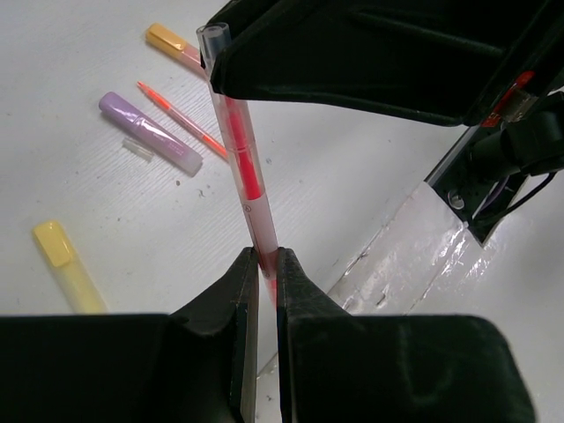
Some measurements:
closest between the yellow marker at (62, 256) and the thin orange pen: the yellow marker
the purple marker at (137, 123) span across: 2.4 centimetres
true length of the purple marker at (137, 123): 11.9 centimetres
